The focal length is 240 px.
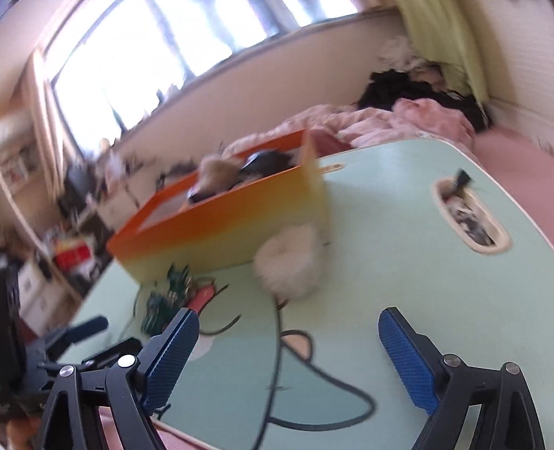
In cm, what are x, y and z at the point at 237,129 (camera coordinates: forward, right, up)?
(137.1, -24.2, 57.6)

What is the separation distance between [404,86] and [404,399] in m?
1.177

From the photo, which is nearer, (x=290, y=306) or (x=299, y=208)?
(x=290, y=306)

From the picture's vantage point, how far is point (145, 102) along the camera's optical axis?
137.9 centimetres

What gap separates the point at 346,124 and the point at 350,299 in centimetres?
63.6

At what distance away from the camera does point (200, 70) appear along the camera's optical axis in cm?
126.5

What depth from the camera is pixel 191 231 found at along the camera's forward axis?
198mm

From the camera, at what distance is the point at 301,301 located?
155mm

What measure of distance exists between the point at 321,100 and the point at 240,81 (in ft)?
1.547

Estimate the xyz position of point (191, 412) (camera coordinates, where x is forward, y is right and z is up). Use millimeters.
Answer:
(110, -55, -114)

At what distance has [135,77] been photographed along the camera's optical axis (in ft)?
4.221

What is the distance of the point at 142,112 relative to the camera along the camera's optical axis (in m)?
1.411

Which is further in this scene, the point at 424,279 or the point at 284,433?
the point at 424,279

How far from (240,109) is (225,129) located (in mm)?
154

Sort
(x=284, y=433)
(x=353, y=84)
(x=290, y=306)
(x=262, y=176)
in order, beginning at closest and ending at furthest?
(x=284, y=433) < (x=290, y=306) < (x=262, y=176) < (x=353, y=84)

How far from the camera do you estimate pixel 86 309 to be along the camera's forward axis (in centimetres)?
29.1

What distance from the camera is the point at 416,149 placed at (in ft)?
0.874

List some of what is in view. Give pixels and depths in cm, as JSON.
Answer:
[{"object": "car", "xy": [167, 302], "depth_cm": 18.0}, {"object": "fluffy cream pom-pom", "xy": [290, 265], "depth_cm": 14.6}, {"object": "box", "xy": [226, 220], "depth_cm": 18.8}]
